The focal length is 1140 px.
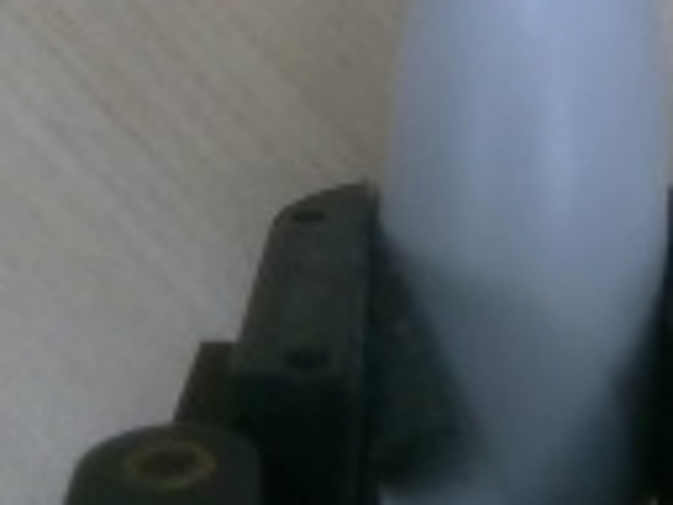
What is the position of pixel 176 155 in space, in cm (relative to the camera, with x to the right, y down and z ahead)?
(-1.6, -1.0, 11.8)

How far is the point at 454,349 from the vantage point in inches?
3.40

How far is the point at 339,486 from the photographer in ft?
0.245

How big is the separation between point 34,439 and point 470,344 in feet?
0.201

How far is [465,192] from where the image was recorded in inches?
3.30

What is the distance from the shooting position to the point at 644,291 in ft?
0.283

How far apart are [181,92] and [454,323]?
0.044 meters

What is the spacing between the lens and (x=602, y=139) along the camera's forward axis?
0.269 ft

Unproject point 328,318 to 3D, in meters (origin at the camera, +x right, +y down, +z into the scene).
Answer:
(0.000, 0.004, 0.080)

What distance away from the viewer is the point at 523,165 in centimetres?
8.2

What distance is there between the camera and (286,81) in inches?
4.52

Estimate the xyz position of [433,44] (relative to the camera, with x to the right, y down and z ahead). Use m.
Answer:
(0.007, -0.015, 0.084)

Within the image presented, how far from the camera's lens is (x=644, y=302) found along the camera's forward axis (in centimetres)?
8.6

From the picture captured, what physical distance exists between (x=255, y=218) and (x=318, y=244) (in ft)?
0.099

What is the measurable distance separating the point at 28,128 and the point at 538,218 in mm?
59

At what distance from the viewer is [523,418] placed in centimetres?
8.6
